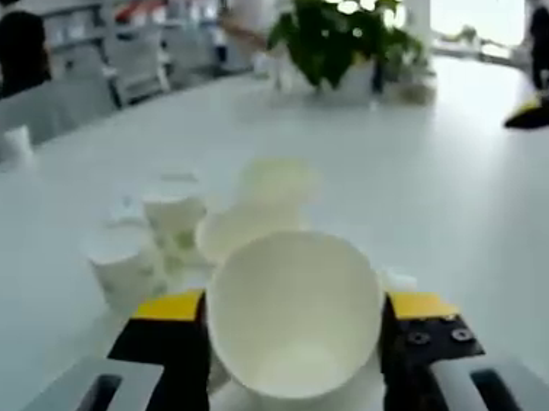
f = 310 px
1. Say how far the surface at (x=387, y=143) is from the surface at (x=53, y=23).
About 494.1 cm
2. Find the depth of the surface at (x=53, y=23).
About 306.8 cm
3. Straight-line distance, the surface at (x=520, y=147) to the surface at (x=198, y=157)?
About 61.2 cm
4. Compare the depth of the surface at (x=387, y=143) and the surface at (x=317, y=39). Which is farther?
The surface at (x=317, y=39)
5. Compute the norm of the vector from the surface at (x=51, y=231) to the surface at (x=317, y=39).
About 64.9 cm
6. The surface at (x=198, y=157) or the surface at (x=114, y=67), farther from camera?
The surface at (x=114, y=67)
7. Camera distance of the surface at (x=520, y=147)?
About 45.2 cm
